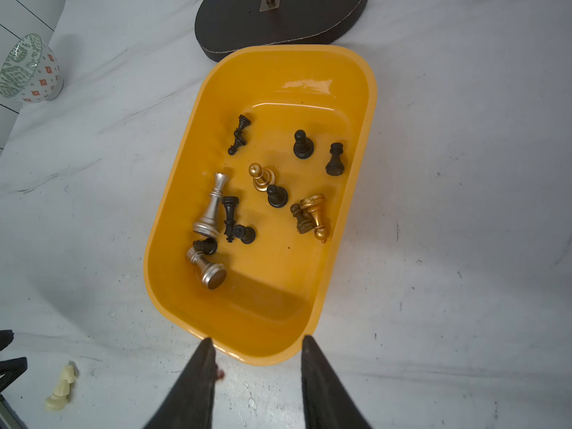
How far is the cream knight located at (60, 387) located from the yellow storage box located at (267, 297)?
Just about 11.2 inches.
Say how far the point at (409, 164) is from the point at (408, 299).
Straight line: 4.4 inches.
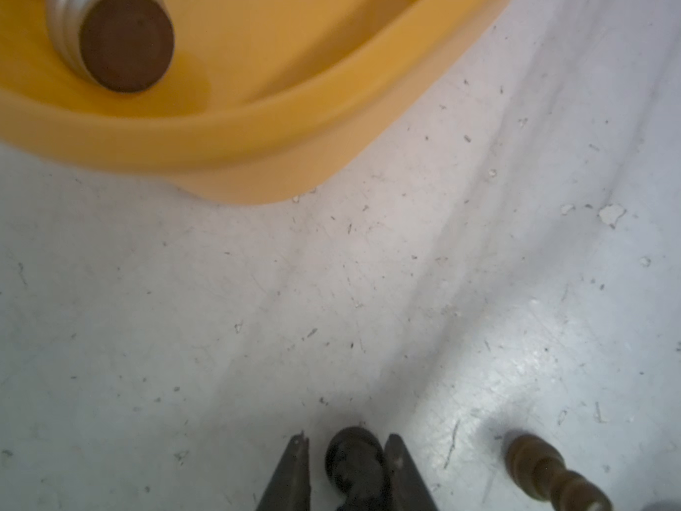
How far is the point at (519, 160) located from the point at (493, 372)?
Just about 2.5 inches.
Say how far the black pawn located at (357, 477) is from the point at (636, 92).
Straight line: 5.8 inches.
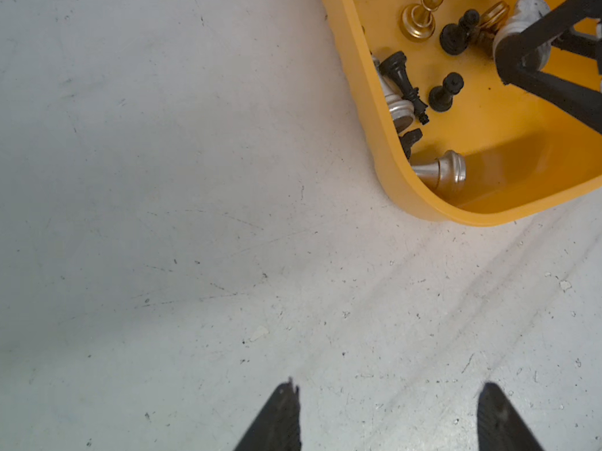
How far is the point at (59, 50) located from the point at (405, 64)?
Just about 7.7 inches.
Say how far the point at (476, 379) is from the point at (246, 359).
Straight line: 5.3 inches.
